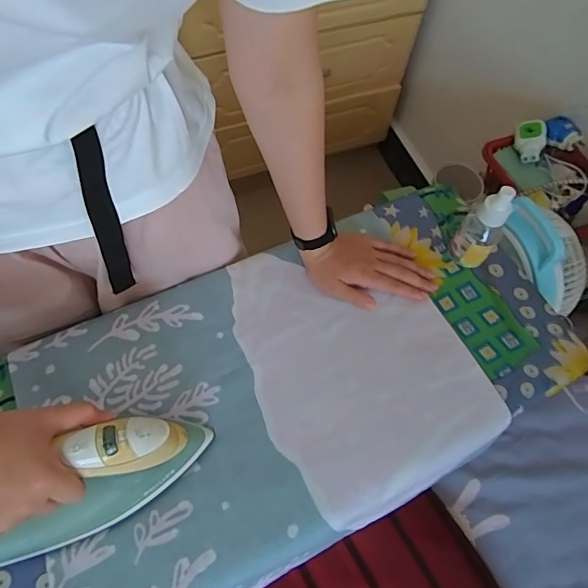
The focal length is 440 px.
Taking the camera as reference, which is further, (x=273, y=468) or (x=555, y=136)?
(x=555, y=136)

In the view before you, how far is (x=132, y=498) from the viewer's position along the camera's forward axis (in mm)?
396

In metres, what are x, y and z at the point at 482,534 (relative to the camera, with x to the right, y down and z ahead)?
(0.262, 0.334, 0.615)

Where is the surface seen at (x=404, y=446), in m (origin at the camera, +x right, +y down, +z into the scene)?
(0.111, 0.154, 0.445)

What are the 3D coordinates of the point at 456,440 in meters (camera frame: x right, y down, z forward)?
(0.162, 0.146, 0.442)

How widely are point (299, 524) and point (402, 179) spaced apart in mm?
1254

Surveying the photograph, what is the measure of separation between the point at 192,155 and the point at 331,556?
489 millimetres

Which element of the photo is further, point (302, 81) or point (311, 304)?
point (311, 304)

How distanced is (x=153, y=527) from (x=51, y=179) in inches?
12.56

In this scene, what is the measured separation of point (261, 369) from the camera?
48.6cm

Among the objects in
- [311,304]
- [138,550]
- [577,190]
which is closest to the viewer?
[138,550]

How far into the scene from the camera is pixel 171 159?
0.397 meters

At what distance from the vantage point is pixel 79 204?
0.371 m

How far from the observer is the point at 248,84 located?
1.137 feet

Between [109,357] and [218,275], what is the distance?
15.6 cm

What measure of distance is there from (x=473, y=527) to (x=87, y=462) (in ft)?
1.733

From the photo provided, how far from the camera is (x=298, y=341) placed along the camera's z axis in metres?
0.504

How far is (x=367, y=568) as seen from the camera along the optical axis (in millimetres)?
535

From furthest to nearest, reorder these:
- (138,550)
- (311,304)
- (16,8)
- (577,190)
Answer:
(577,190) → (311,304) → (138,550) → (16,8)

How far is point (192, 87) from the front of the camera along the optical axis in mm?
418

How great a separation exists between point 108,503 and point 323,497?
19.5 cm

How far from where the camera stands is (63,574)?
39.1 cm
